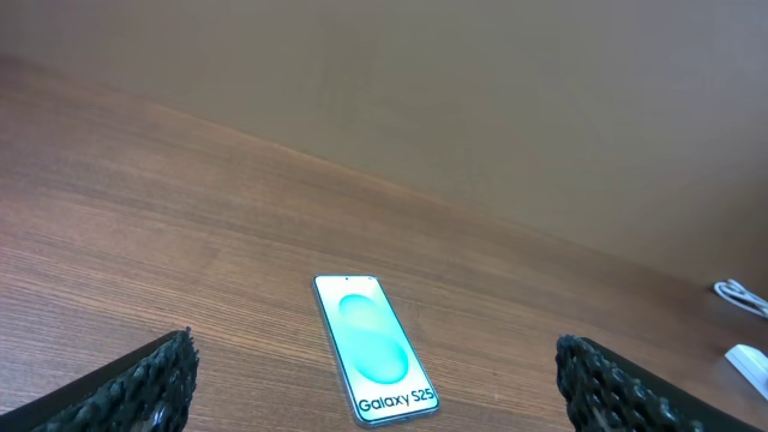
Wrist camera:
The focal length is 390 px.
<question>How far are the tips of the gripper jaws from the phone seen at (373,348)? Tell me briefly.</question>
<answer>About 0.237 meters.</answer>
